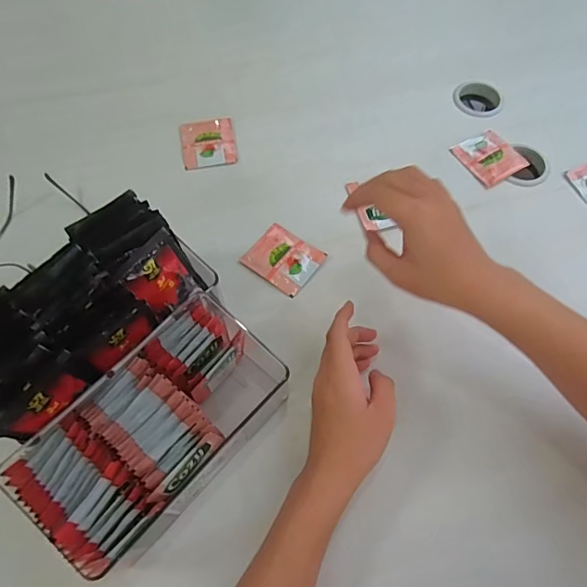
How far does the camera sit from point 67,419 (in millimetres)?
328

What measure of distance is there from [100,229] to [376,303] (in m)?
0.27

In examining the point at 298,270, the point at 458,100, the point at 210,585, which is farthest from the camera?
the point at 458,100

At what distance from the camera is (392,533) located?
366 millimetres

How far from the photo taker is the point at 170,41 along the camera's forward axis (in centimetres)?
87.8

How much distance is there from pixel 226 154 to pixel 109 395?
1.125 feet

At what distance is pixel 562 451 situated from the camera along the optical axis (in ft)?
1.27

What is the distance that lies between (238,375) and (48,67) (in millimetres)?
686

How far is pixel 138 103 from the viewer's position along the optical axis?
0.58 m

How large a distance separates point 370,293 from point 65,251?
0.933 feet

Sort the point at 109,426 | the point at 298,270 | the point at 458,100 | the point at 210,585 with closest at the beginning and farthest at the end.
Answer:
1. the point at 109,426
2. the point at 210,585
3. the point at 298,270
4. the point at 458,100

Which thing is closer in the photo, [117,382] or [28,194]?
[117,382]

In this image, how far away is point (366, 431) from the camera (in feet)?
1.11

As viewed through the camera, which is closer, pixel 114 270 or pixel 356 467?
pixel 356 467

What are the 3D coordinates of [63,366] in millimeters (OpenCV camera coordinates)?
(-170, 55, 322)

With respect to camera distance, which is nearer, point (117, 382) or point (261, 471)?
point (117, 382)

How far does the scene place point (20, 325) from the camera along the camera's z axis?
1.103 ft

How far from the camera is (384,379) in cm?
37.2

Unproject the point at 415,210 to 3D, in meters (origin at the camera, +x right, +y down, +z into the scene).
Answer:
(0.094, -0.062, 0.340)

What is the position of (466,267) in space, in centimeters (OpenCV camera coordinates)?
(13.3, -1.8, 33.4)

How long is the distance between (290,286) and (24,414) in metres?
0.27

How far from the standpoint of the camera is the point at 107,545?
294 mm

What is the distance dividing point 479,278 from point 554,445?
0.637 feet
